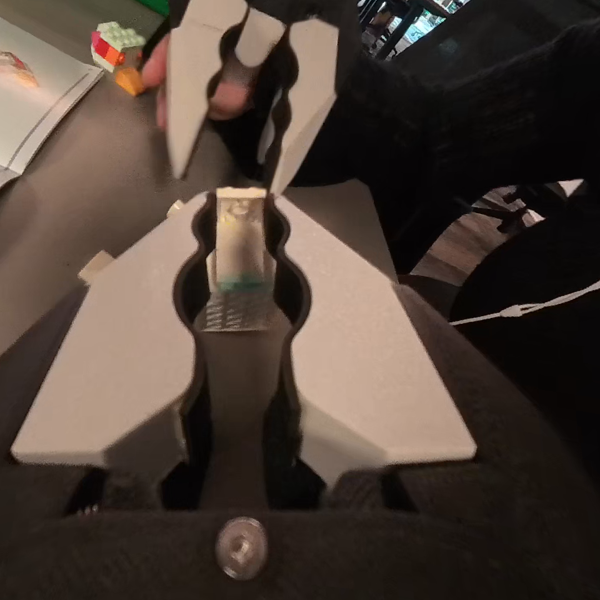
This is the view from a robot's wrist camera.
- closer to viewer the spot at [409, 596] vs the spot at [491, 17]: The spot at [409, 596]
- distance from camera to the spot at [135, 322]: 83 mm
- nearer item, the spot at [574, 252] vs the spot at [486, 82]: The spot at [574, 252]
